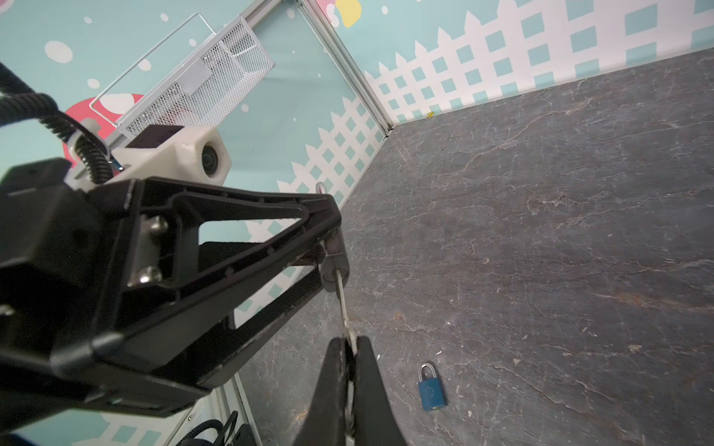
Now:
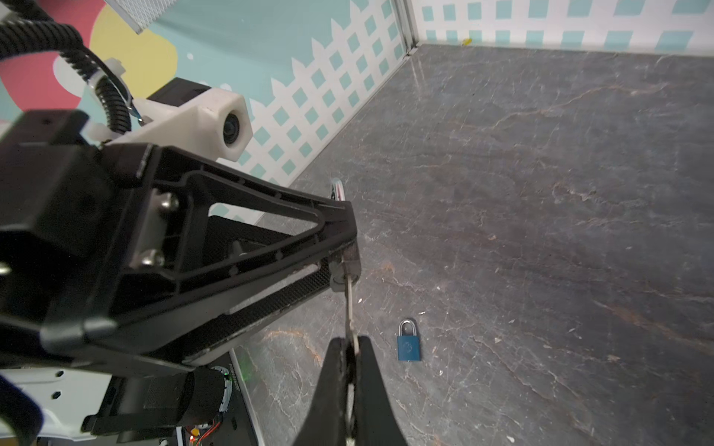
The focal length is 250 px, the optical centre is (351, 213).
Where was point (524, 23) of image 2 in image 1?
[468, 89]
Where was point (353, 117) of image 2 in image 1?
[351, 194]
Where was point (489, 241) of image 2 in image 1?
[484, 265]
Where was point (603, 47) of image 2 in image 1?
[535, 88]
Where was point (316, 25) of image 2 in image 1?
[307, 135]
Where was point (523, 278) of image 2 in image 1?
[524, 291]
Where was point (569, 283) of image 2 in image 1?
[567, 283]
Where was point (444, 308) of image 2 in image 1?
[458, 342]
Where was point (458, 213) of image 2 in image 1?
[451, 247]
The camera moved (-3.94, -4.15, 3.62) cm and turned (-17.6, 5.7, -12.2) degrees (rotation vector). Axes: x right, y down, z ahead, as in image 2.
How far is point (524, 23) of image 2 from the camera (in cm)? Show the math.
Same point in image 1: (468, 89)
Lens distortion: small, but non-square pixels can throw off triangulation
Estimated depth ≈ 46.5 cm
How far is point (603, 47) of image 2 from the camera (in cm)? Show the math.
Same point in image 1: (535, 88)
Lens distortion: small, but non-square pixels can throw off triangulation
Estimated depth ≈ 40.8 cm
